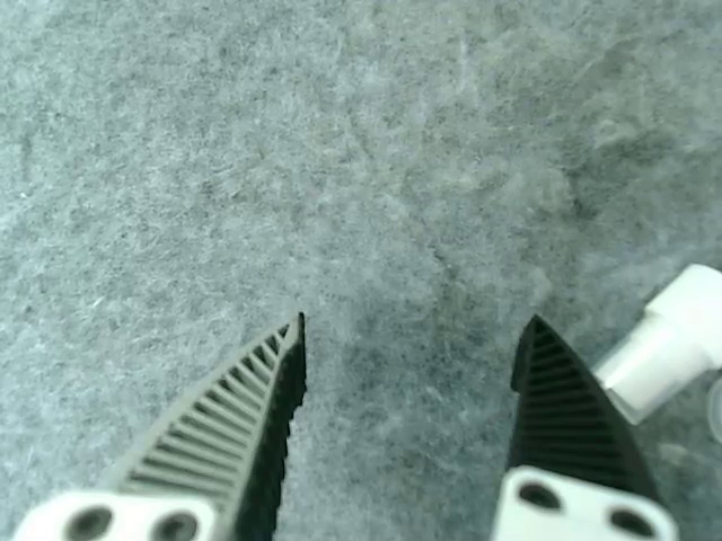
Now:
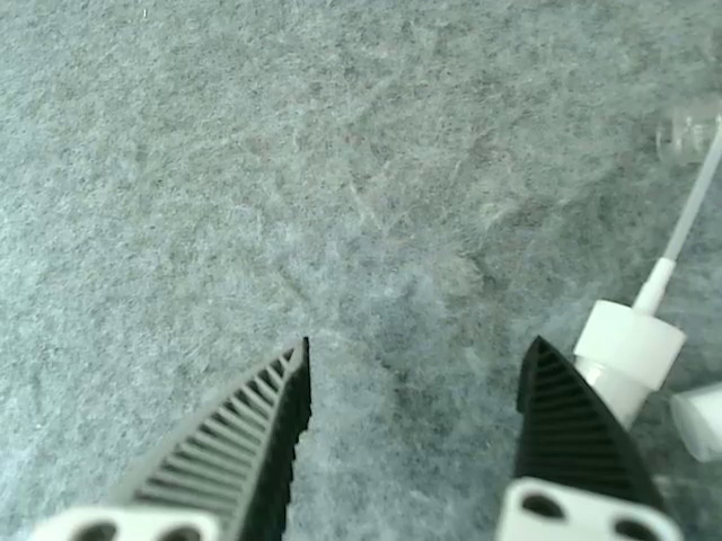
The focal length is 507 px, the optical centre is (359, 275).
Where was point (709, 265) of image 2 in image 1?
out of view
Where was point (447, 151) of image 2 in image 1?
[578, 44]
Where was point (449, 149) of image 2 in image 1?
[581, 42]
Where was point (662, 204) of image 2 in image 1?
out of view
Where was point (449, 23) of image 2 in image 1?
out of view
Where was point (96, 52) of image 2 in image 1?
out of view
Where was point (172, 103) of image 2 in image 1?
out of view
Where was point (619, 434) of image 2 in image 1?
on the gripper
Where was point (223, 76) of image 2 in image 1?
out of view
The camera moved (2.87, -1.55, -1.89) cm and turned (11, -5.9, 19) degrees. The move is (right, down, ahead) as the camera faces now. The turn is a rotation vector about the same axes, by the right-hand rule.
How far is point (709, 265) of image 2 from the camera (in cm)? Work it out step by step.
In image 1: out of view, so can't triangulate
Estimated depth: about 14.1 cm
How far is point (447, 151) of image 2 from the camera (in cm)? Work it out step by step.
In image 1: (578, 44)
Lens distortion: small
Without the rotation = (578, 44) rotated by (-11, 5.9, -19) degrees = (552, 82)
Parallax in x = 552 - 447 = 105 px
Pixels from centre = 552 - 359 = 193 px
Depth = (focal length * move right - pixels from centre * move ahead) / parallax = (507 * 2.87 - 193 * (-1.89)) / 105 = (1455.09 - (-364.77)) / 105 = 1819.86 / 105 = 17.3 cm
